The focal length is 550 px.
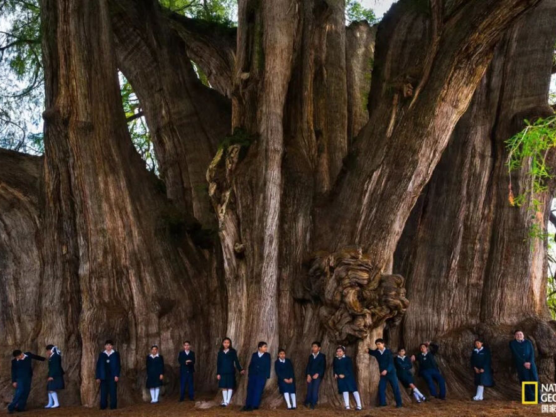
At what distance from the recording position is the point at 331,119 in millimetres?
8674

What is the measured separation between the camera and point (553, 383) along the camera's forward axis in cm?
718

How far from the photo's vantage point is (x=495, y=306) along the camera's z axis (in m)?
7.74

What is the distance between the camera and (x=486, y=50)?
633 cm

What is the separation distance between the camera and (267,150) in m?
7.36

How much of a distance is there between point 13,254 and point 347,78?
615 centimetres

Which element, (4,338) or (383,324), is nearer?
(383,324)

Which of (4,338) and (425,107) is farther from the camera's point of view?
(4,338)

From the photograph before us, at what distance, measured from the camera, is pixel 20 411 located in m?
7.28

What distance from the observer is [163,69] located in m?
9.31

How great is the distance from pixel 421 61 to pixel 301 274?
3148 mm

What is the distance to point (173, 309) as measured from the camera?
7.99 m

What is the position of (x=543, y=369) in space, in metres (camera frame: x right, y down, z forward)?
(3.47, 2.11, 7.19)

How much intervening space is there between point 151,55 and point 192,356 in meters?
5.03

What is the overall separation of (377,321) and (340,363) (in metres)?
0.69

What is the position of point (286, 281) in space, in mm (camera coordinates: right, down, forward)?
(109, 966, 7374)

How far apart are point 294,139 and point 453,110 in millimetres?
2347

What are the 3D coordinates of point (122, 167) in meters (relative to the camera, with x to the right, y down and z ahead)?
(-2.26, -0.60, 8.10)

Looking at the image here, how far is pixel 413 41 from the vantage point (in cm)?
916

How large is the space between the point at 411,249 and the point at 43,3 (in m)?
6.50
